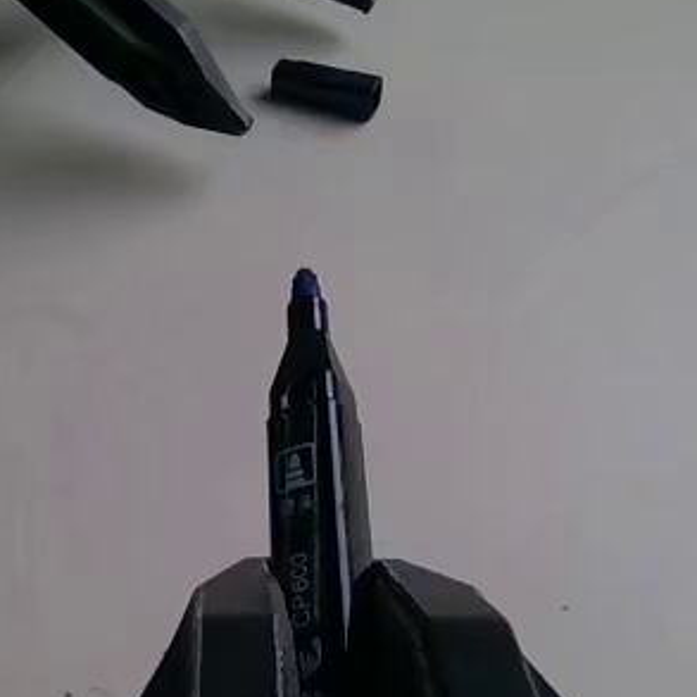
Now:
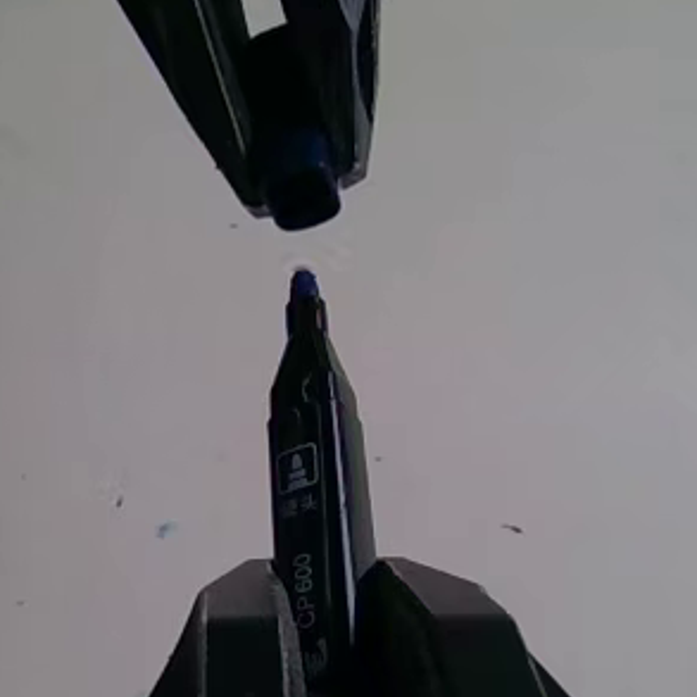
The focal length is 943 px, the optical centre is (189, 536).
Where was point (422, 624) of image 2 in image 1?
on the gripper
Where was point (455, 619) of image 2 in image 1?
on the gripper
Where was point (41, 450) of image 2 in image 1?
hidden
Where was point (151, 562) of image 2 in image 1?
out of view
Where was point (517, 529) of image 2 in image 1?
out of view
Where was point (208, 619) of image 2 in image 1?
on the gripper
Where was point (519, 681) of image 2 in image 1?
on the gripper
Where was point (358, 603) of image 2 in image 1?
on the gripper
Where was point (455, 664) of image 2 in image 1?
on the gripper
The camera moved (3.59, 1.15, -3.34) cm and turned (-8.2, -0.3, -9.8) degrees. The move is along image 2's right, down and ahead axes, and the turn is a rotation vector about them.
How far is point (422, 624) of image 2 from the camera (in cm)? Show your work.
Match in image 1: it moves with the camera, so can't triangulate
Depth by eye: about 7.5 cm
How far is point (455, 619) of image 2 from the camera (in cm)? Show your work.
Match in image 1: it moves with the camera, so can't triangulate
Depth by eye: about 7.4 cm
